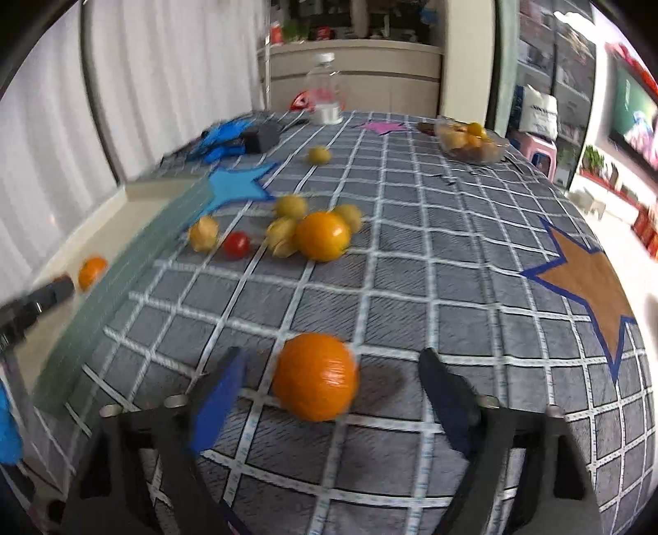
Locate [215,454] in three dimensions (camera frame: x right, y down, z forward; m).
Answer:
(-0.058, 0.087, 0.096)

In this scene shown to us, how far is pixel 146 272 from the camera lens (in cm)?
18.7

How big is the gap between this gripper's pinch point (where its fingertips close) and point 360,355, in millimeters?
15

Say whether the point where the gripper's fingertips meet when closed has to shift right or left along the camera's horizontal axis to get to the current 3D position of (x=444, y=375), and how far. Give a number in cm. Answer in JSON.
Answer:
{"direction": "right", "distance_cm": 4.0}

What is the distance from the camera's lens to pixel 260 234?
0.208 meters

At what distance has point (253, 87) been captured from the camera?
1210mm

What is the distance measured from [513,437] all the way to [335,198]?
0.235m

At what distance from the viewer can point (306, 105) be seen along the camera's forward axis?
42.89 inches

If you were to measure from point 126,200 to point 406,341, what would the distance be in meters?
0.441

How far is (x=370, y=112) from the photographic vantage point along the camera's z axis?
1.697ft

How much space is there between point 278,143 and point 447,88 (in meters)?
1.263

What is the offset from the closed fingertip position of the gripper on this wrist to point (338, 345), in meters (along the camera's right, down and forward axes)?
(0.002, -0.008, -0.020)

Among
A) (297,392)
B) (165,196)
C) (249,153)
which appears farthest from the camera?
(249,153)

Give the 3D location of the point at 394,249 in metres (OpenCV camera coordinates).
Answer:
(0.047, -0.024, 0.185)

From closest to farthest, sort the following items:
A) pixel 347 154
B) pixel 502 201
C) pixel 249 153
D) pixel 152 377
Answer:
1. pixel 152 377
2. pixel 502 201
3. pixel 347 154
4. pixel 249 153

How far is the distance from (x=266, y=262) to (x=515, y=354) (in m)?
0.183

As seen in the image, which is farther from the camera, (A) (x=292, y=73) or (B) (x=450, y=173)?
(A) (x=292, y=73)

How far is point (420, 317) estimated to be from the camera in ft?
0.478

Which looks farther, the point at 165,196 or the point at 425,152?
the point at 425,152

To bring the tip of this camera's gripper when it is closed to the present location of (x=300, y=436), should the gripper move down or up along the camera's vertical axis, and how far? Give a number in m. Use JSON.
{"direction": "down", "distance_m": 0.037}

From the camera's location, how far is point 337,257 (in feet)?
0.568

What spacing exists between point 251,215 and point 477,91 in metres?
1.520

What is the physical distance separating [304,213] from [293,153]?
0.186 metres

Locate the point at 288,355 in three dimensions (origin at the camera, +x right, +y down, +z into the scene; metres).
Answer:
(-0.019, 0.032, 0.105)

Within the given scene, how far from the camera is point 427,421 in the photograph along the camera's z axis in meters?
0.105

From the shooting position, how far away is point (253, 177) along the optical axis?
28.8cm

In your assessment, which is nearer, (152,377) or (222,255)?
(152,377)
